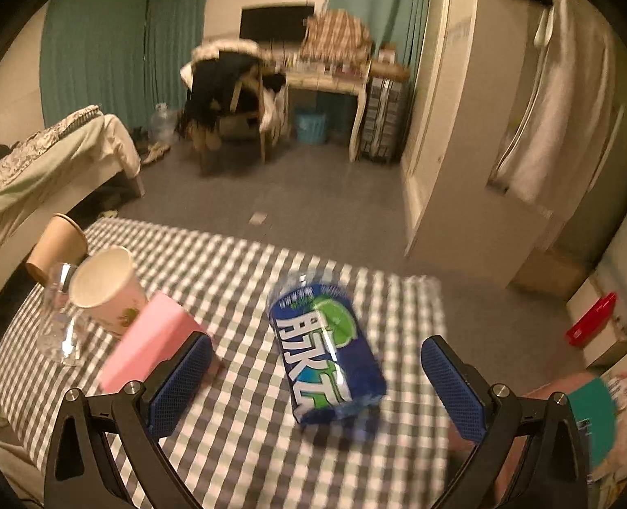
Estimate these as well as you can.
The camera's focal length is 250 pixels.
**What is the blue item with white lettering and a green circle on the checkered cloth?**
A blue plastic-wrapped package

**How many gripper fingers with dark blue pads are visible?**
Two

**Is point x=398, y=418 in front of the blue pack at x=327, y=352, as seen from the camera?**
Nope

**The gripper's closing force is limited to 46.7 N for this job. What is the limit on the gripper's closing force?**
The gripper's closing force is limited to 46.7 N.

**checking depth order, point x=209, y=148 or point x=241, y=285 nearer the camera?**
Point x=241, y=285

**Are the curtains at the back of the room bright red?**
No, they are teal.

